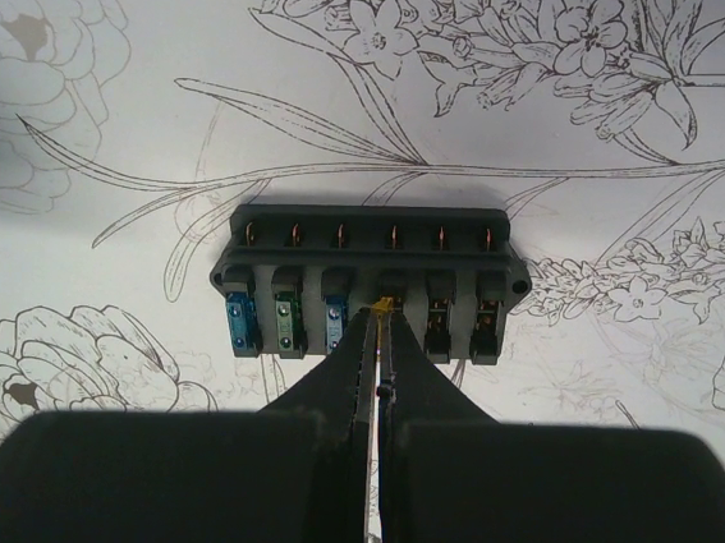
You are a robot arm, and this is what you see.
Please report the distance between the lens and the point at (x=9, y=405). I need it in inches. 9.2 in
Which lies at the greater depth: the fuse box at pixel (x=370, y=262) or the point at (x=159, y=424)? the fuse box at pixel (x=370, y=262)
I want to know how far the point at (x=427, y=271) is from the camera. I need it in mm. 154 mm
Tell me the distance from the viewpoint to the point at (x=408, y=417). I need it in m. 0.075 m
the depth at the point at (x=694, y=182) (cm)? 16.0 cm
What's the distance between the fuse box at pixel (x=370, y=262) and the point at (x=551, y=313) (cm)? 7.9 cm
